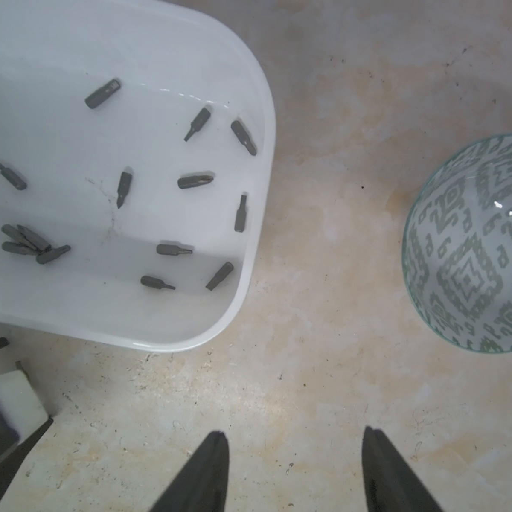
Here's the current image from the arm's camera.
Operator: how far is the hand from the grey-green patterned bowl seen at (505, 239) at the finger tips
A rough figure will do.
Robot: Estimated at 20 cm.
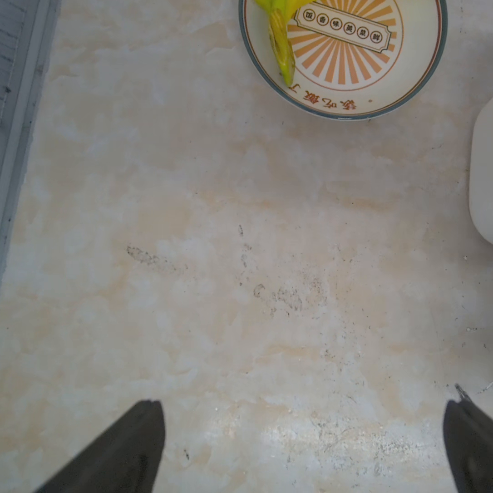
Operator: how far is the hand from the patterned bowl seen at (367, 41) at the finger tips
A rough figure will do.
Robot: Estimated at 32 cm.
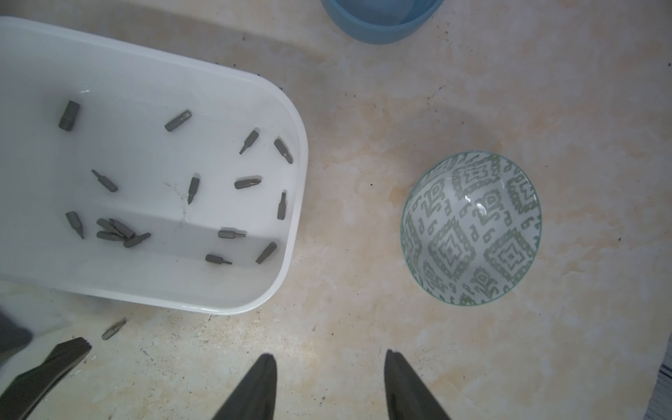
Operator: how far is the hand from the patterned bowl seen at (472, 210) at the finger tips
A rough figure will do.
Robot: Estimated at 21 cm.
